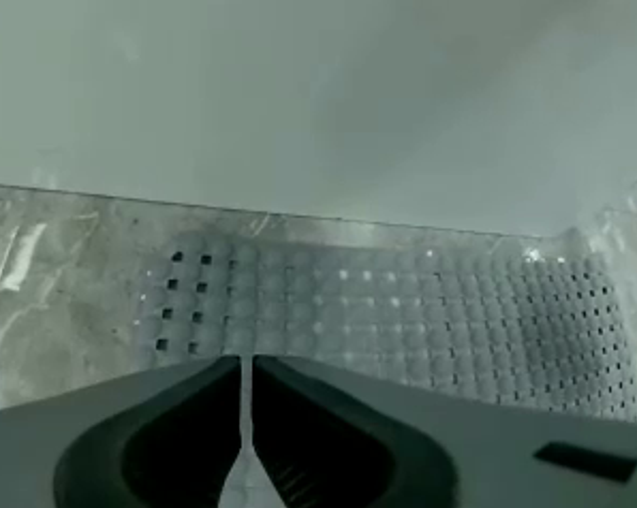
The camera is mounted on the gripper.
Measured from the camera, the point at (x=135, y=304) is two hundred sixty-seven millimetres away.
The estimated depth of the point at (x=278, y=284) from the camera is three hundred fourteen millimetres.
Measured from the camera, the point at (x=426, y=131) is two hundred seventy-seven millimetres away.
Of the point at (x=7, y=159) and the point at (x=289, y=1), the more distant from the viewpoint is the point at (x=7, y=159).
In this image, the depth of the point at (x=22, y=173) is roughly two hundred forty-four millimetres.
Measured in 3D, the distance from the point at (x=289, y=1) to the point at (x=278, y=284) is two hundred forty-two millimetres.
The point at (x=246, y=99) and the point at (x=426, y=131) are one hundred sixty-one millimetres apart.
The depth of the point at (x=246, y=99) is two hundred thirty millimetres.
